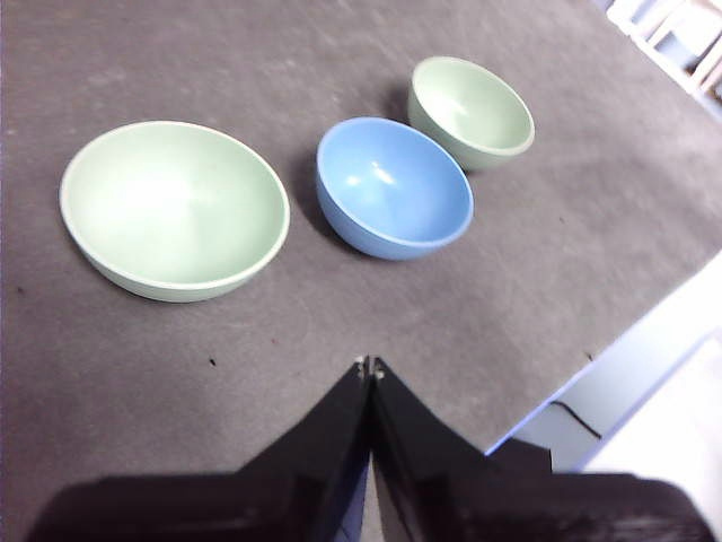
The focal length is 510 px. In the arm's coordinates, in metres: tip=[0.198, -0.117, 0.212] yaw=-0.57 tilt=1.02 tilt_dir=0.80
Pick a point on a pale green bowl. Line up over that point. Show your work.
Pale green bowl: at (174, 209)
Where the gripper would land: (254, 528)
Offset right in the picture ≈ -0.089 m
Offset up in the picture ≈ 0.210 m
Picture right, in the arm's axes = (cos(yaw), sin(yaw)) = (cos(-0.57), sin(-0.57)) = (0.842, -0.540)
Picture up, in the arm's axes = (-sin(yaw), cos(yaw)) = (0.540, 0.842)
Move = offset right × picture right + offset up × picture up = -0.089 × (0.842, -0.540) + 0.210 × (0.540, 0.842) = (0.038, 0.225) m
Target = tip + move = (0.198, -0.117) + (0.038, 0.225) = (0.236, 0.108) m
Distance to move = √(0.038² + 0.225²) = 0.228 m
Lined up before moving (within 0.02 m)? 0.228 ≥ 0.02, so no
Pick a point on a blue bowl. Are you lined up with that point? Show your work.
Blue bowl: at (393, 188)
Where the gripper would land: (254, 528)
Offset right in the picture ≈ 0.089 m
Offset up in the picture ≈ 0.290 m
Picture right, in the arm's axes = (cos(yaw), sin(yaw)) = (cos(-0.57), sin(-0.57)) = (0.842, -0.540)
Picture up, in the arm's axes = (-sin(yaw), cos(yaw)) = (0.540, 0.842)
Move = offset right × picture right + offset up × picture up = 0.089 × (0.842, -0.540) + 0.290 × (0.540, 0.842) = (0.232, 0.196) m
Target = tip + move = (0.198, -0.117) + (0.232, 0.196) = (0.430, 0.079) m
Distance to move = √(0.232² + 0.196²) = 0.304 m
Lined up (within 0.02 m)? 0.304 ≥ 0.02, so no
